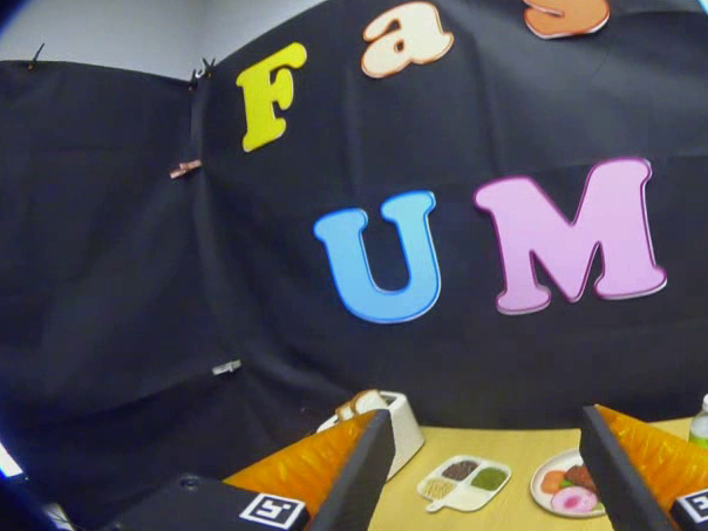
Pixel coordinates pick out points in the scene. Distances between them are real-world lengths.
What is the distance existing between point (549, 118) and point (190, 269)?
1133 mm

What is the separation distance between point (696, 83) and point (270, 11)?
4.395 feet

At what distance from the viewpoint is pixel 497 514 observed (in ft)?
1.652

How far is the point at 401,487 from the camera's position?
68.1 centimetres

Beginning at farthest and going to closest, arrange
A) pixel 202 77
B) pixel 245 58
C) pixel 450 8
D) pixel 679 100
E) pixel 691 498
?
pixel 202 77
pixel 245 58
pixel 450 8
pixel 679 100
pixel 691 498

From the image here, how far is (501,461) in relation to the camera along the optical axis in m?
0.662

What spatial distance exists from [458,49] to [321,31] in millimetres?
473

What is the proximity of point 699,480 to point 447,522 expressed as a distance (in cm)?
65.6

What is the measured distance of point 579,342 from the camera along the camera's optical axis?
69.1 centimetres

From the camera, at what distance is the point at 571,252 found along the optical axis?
0.673m

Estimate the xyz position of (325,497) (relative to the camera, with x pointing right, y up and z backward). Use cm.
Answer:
(-1.4, -7.0, -8.6)

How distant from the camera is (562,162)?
2.157 feet

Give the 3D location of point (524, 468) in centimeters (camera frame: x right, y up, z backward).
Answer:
(29.8, -46.9, -60.8)

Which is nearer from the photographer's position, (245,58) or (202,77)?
(245,58)

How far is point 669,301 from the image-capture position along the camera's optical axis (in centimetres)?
57.1

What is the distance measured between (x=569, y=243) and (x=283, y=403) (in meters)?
1.049

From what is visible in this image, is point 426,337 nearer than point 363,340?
Yes

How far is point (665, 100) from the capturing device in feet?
1.694

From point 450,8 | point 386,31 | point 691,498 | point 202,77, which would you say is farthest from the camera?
point 202,77

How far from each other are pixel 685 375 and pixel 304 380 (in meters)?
1.058

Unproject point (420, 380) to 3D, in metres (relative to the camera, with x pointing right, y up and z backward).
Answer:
(0.153, -0.333, -0.926)

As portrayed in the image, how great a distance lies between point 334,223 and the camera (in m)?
0.974

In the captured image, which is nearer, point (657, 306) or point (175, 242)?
point (657, 306)
